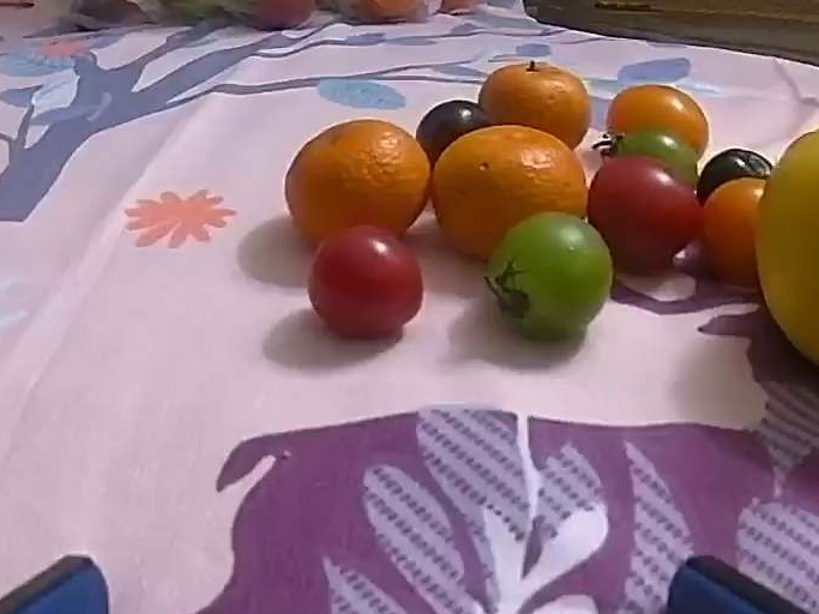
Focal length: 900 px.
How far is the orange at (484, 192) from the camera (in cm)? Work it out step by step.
Actual span: about 4.0 cm
Endpoints: (436, 214), (574, 152)
Span in the image = sqrt((574 - 436)^2 + (214 - 152)^2) = 151 px
Depth = focal length * actual span / span in the image = 900 * 4.0 / 151 = 23.8 cm
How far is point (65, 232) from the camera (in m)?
0.259
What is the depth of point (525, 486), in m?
0.176
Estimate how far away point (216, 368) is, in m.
0.207
